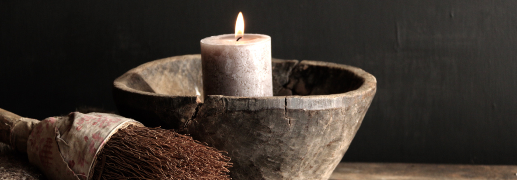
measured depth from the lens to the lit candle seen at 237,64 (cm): 65
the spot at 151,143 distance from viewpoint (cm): 58
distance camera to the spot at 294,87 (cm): 77
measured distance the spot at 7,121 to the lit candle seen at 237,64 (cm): 23
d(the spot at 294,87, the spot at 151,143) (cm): 24
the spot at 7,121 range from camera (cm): 65
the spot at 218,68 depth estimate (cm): 65
